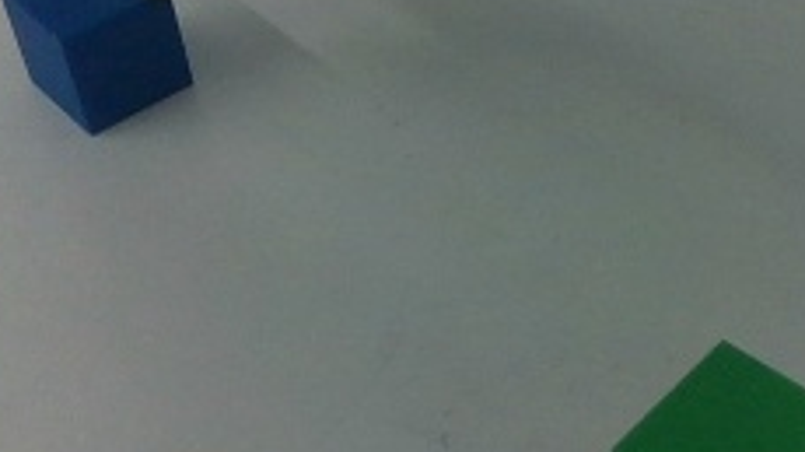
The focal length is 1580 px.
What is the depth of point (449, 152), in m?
0.641
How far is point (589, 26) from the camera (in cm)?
69.0
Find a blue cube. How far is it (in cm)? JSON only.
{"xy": [99, 36], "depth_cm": 63.1}
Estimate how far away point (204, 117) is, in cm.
66.0
